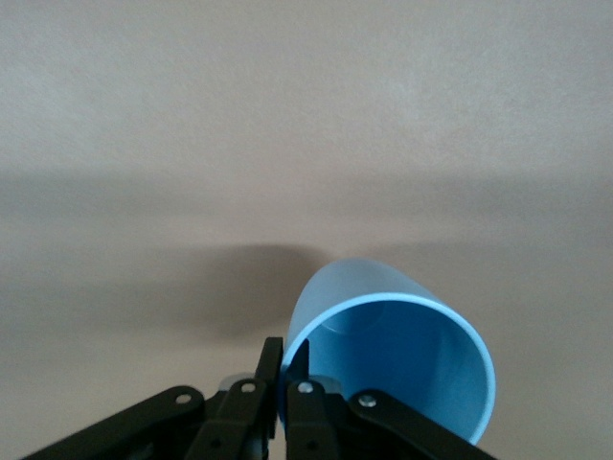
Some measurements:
(1) Estimate the distance from the camera to the blue cup @ <393, 359>. Reply in plain English.
Solution: The distance between the lens and the blue cup @ <393, 359> is 8.0 inches.
(2) How far apart, point to point, are the blue cup @ <393, 359> and the point at <564, 134>? Reply in plain English.
Solution: A string stretched from the blue cup @ <393, 359> to the point at <564, 134> would measure 8.3 inches.
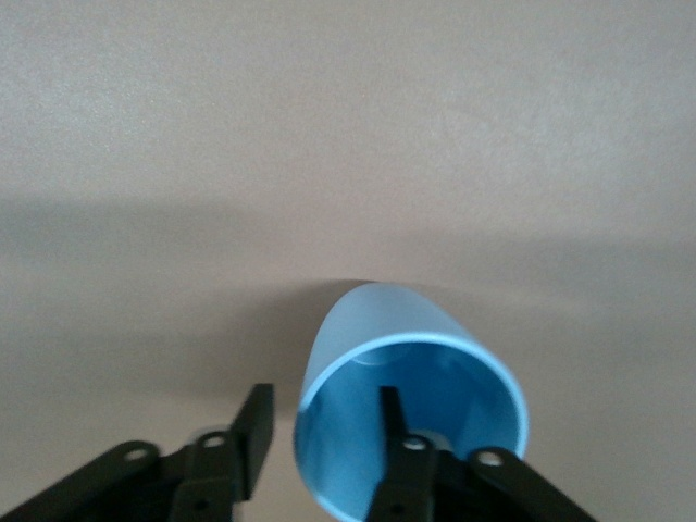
(3) Estimate the distance from the camera to the point at <487, 299>. Reply in plain English.
Solution: The distance between the lens and the point at <487, 299> is 9.5 inches.
(4) How far apart, point to point, are the point at <232, 404> and the point at <199, 312>? Reply in plain English.
Solution: A string stretched from the point at <232, 404> to the point at <199, 312> would measure 2.3 inches.
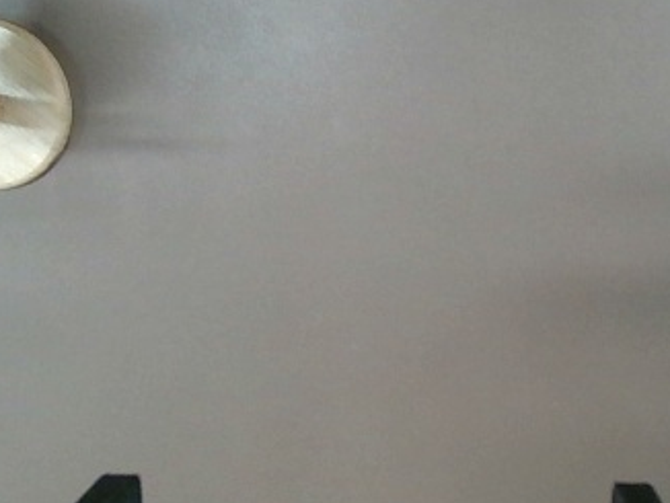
(5) Estimate the distance from the camera to the point at <496, 352>. Reply in plain English.
Solution: The distance between the lens and the point at <496, 352> is 24.8 inches.
(6) How far apart, point to point, are the point at <179, 218> and the point at <496, 352>? Reply in plain English.
Solution: A string stretched from the point at <179, 218> to the point at <496, 352> would measure 10.7 inches.
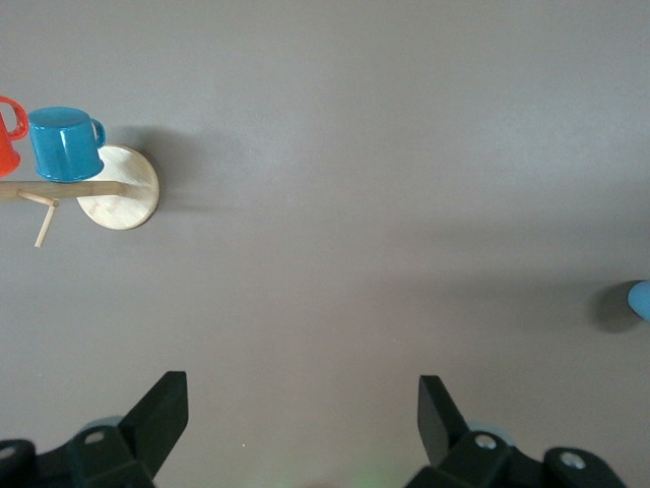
(7) Estimate the distance from the camera to the red mug @ <8, 137>. Reply in plain English.
Solution: The distance between the lens and the red mug @ <8, 137> is 14.6 inches.
(8) How far apart, point to point, are the red mug @ <8, 137> and the teal mug @ <66, 145>? Reply in plain English.
Solution: A string stretched from the red mug @ <8, 137> to the teal mug @ <66, 145> would measure 3.5 inches.
